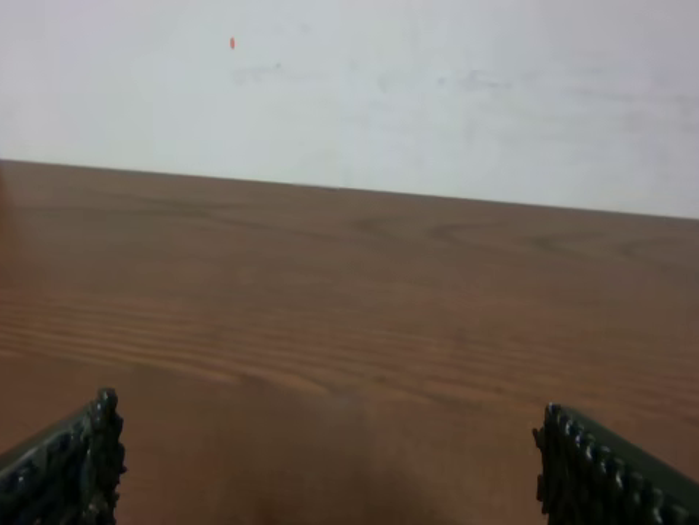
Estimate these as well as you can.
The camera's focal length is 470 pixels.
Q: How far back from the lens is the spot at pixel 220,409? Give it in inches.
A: About 11.8 in from the camera.
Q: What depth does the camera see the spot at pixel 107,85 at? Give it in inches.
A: Roughly 22.6 in from the viewpoint.
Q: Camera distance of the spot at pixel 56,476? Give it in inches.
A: I'd say 2.8 in.
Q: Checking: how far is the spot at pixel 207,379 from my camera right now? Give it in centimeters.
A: About 32.0 cm from the camera.
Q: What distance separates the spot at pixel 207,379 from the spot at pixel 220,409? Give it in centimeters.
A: About 2.8 cm apart.
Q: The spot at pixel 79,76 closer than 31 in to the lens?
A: Yep.
